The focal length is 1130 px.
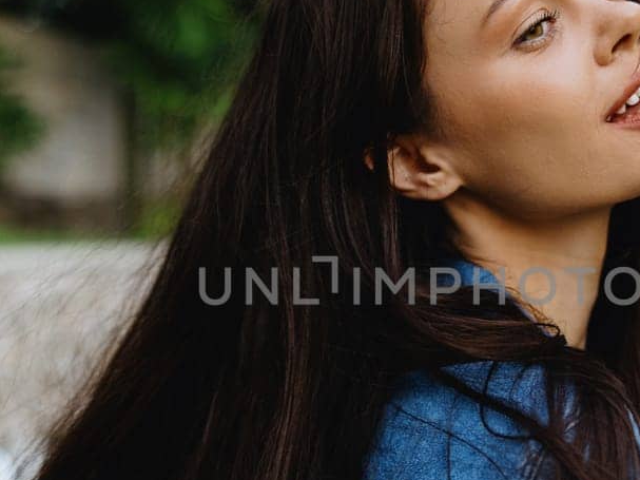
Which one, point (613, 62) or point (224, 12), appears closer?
point (613, 62)

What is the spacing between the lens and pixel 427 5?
1.28 meters

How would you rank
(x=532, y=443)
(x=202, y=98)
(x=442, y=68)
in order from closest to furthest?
(x=532, y=443), (x=442, y=68), (x=202, y=98)

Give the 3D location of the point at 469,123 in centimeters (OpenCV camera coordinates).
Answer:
(17, -13, 129)

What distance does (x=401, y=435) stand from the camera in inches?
45.2

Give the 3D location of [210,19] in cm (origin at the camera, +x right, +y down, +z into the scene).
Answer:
(-95, -195, 1021)

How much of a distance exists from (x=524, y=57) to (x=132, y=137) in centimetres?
1073

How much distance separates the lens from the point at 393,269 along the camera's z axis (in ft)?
4.23

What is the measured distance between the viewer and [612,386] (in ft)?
3.63

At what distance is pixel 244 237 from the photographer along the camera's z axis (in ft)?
4.45

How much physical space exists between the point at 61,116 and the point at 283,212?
10055 millimetres

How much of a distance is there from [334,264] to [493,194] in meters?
0.21

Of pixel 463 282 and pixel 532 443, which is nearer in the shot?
pixel 532 443

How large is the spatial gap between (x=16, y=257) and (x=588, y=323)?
5.73 metres

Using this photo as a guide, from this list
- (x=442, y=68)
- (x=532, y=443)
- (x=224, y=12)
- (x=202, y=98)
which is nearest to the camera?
(x=532, y=443)

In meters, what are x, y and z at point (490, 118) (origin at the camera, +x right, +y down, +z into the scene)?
(0.20, -0.14, 1.28)

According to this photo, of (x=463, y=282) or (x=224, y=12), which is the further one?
(x=224, y=12)

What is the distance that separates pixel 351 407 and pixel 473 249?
29 centimetres

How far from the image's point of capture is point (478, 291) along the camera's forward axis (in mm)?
1283

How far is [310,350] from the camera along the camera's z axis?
1.23 meters

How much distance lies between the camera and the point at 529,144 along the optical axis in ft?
4.21

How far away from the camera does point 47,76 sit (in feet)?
35.5

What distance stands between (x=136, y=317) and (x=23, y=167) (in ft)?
30.4
